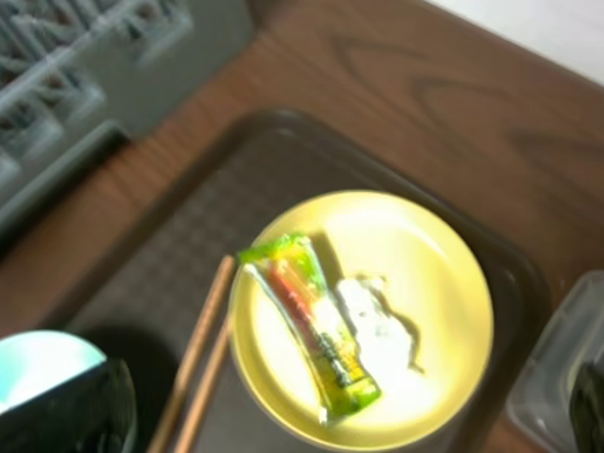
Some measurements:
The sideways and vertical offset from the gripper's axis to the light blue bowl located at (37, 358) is 20.6 centimeters left and 12.3 centimeters down.
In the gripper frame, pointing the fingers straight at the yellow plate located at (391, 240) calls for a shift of 3.4 centimeters right and 7.5 centimeters down.
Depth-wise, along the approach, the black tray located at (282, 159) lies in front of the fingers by 30.5 centimeters.
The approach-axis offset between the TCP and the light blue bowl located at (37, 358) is 16.0 centimeters.
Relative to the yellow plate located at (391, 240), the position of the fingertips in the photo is lower.
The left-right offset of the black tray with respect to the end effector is 5.7 centimeters left.
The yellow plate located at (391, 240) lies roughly 25.8 centimeters from the fingertips.
